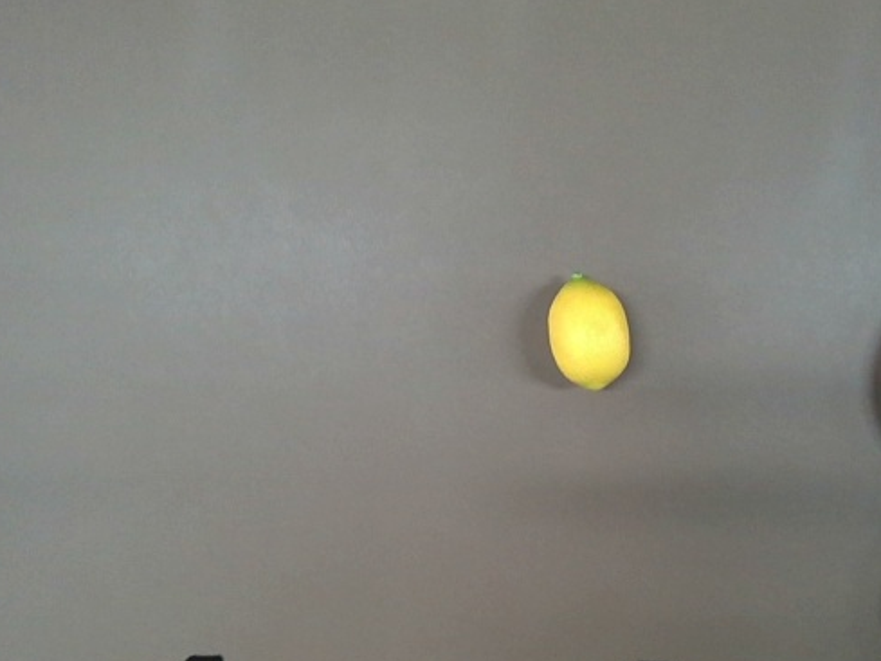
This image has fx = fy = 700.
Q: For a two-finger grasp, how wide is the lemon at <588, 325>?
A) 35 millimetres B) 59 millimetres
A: B
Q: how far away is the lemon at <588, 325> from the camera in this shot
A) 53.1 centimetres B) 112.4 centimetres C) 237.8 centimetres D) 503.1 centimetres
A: A
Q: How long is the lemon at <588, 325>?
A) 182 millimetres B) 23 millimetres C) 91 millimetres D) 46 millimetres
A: C
